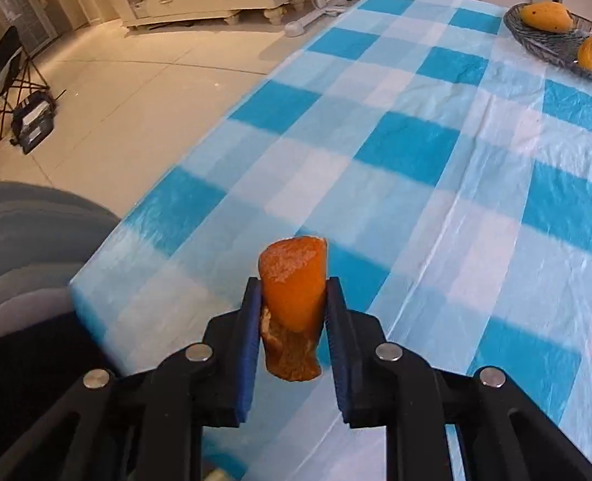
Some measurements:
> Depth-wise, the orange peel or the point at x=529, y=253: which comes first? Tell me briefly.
Going with the orange peel.
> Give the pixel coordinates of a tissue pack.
I don't see a tissue pack.
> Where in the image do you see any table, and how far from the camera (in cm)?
x=487, y=179, 17.1 cm
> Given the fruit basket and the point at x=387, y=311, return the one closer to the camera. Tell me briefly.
The point at x=387, y=311, I think.
